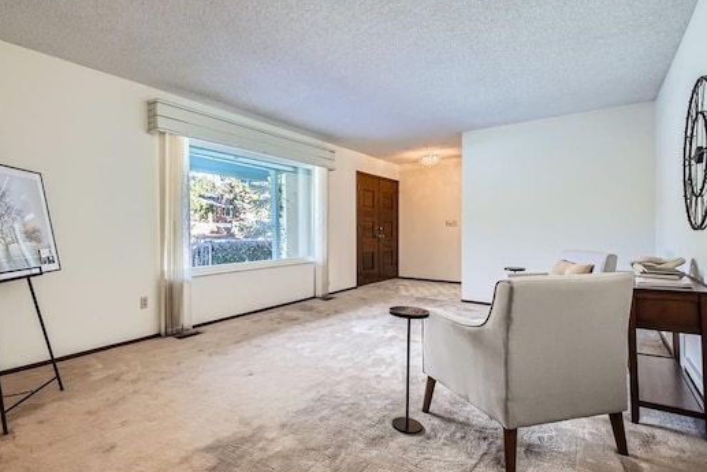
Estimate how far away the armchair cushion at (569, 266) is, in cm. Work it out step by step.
Endpoints: (552, 267), (594, 267)
Physical span ≈ 33.6 cm
Span in pixels = 594 - 552 = 42 px
Focal length ≈ 390 px
Depth = focal length * physical span / span in pixels = 390 * 33.6 / 42 = 312.0 cm
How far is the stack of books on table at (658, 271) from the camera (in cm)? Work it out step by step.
Endpoints: (635, 280), (691, 280)
Physical span ≈ 32.7 cm
Span in pixels = 691 - 635 = 56 px
Depth = focal length * physical span / span in pixels = 390 * 32.7 / 56 = 227.7 cm
